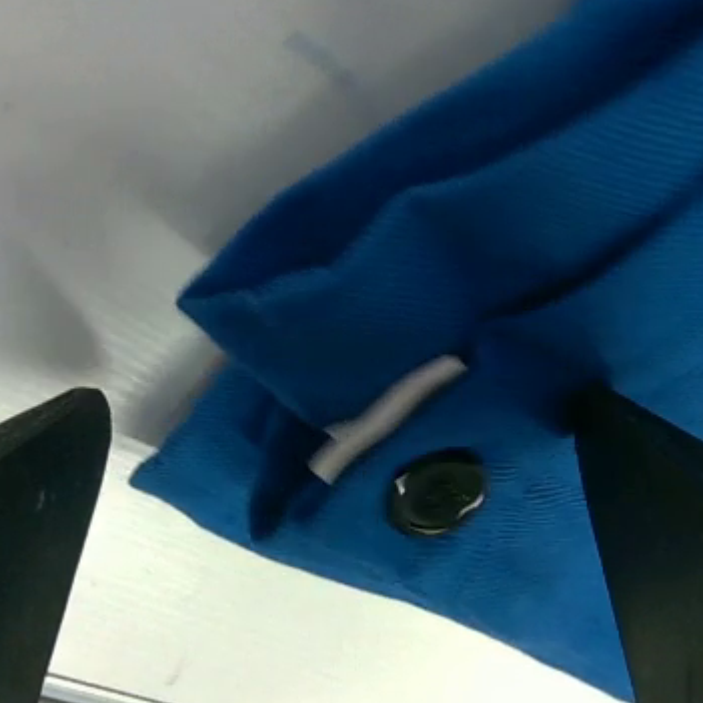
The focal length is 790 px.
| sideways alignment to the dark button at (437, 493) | 0.018 m right. |
